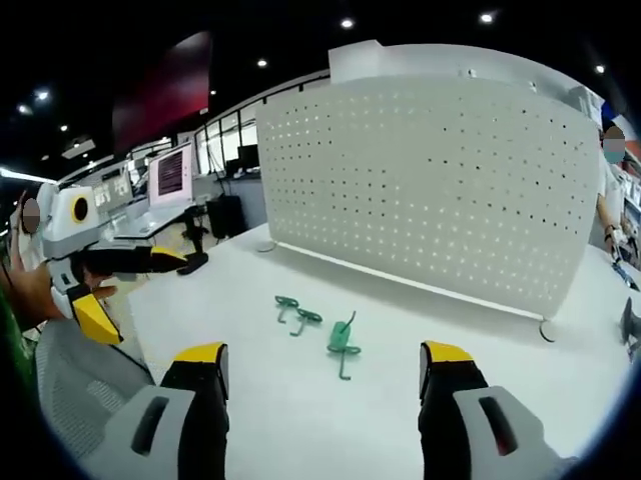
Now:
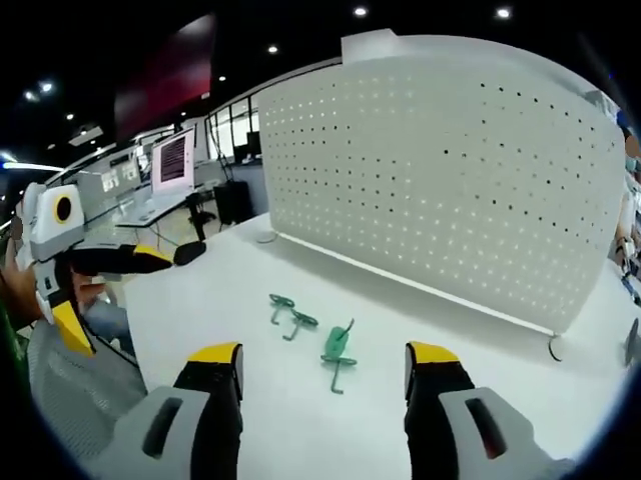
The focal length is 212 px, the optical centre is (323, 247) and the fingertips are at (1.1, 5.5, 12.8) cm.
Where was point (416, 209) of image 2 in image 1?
[405, 213]
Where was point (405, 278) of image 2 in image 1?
[396, 276]
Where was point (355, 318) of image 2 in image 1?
[355, 312]
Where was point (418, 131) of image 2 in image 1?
[405, 143]
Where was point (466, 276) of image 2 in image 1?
[454, 270]
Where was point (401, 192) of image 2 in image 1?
[391, 198]
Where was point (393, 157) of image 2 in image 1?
[383, 167]
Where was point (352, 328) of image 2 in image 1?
[354, 321]
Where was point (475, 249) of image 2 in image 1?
[460, 245]
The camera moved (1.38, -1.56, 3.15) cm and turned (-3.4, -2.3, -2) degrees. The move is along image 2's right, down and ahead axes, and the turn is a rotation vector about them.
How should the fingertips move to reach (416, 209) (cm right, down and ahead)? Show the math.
Match in image 1: (405, 213)
Lens distortion: small
Corrected for the turn = (405, 213) rotated by (3.4, 2.3, 2) degrees = (417, 202)
Shift in y = 202 − 209 = -7 px, too small to triangulate
Depth ≈ 29.2 cm
Right of the camera ≈ 13.8 cm
Down from the camera ≈ -5.7 cm
From the fingertips = (right, down, depth) − fingertips = (13.8, -5.7, 29.2) − (1.1, 5.5, 12.8) = (12.7, -11.2, 16.4) cm
Between the fingers? no
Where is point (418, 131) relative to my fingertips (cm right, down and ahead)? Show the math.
Match in image 1: (405, 143)
Lens distortion: too large to triangulate
Depth ≈ 23.6 cm
Right of the camera ≈ 12.8 cm
Down from the camera ≈ -15.8 cm
From the fingertips = (right, down, depth) − fingertips = (12.8, -15.8, 23.6) − (1.1, 5.5, 12.8) = (11.7, -21.3, 10.8) cm
Between the fingers? no
